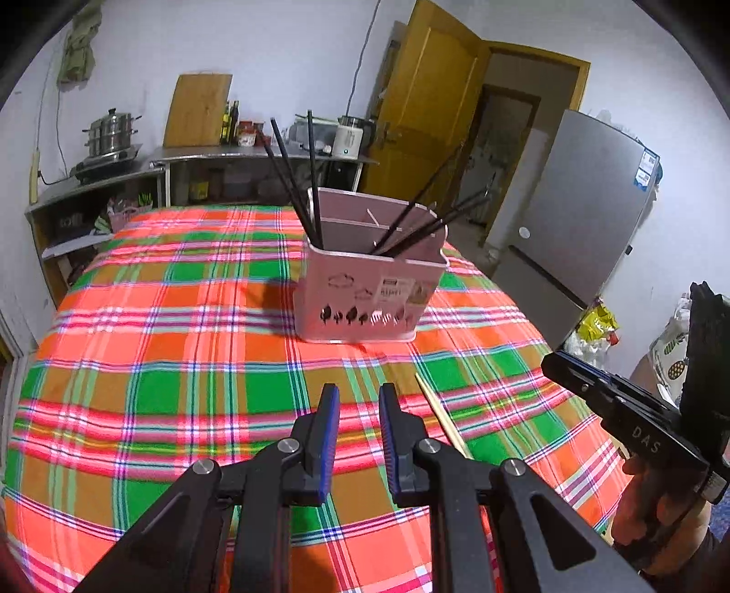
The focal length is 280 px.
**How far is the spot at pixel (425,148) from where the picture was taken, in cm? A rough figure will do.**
162 centimetres

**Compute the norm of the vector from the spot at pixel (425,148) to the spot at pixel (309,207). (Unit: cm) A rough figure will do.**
181 centimetres

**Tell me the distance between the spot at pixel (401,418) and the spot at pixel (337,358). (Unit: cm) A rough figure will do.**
20 centimetres

